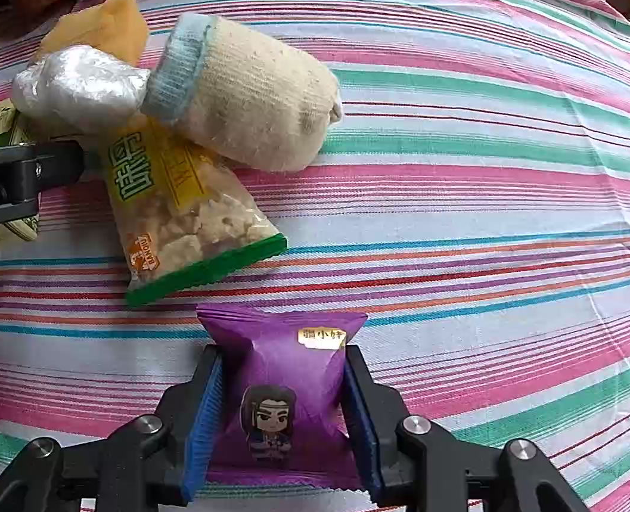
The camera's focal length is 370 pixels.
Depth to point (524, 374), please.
13.4 centimeters or so.

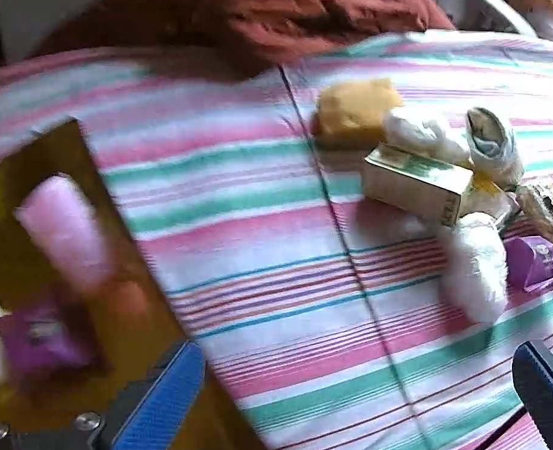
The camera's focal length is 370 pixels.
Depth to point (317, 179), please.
27.1 centimeters or so.

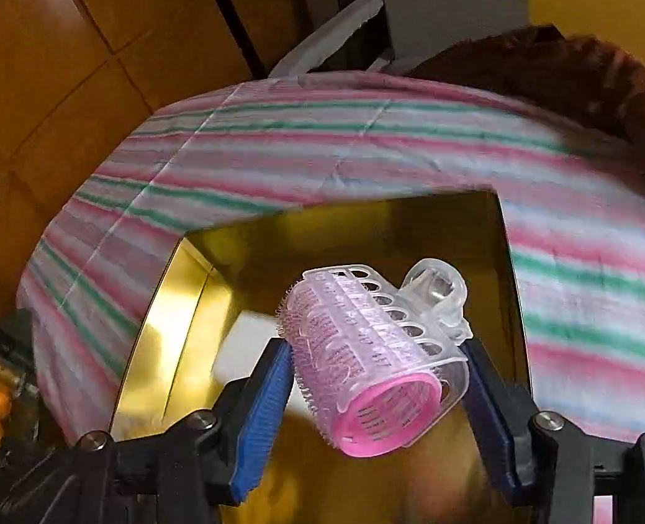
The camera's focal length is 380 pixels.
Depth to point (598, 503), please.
14.2 centimeters or so.

